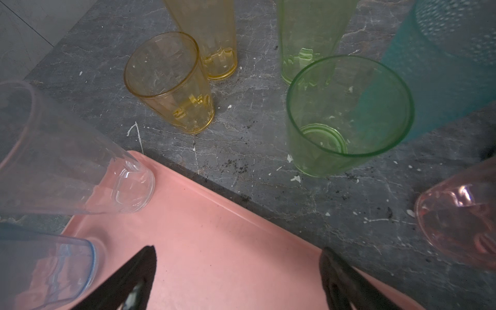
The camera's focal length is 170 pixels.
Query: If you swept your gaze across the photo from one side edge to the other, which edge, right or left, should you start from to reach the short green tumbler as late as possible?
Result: left
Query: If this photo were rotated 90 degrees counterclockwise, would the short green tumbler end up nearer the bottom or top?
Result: top
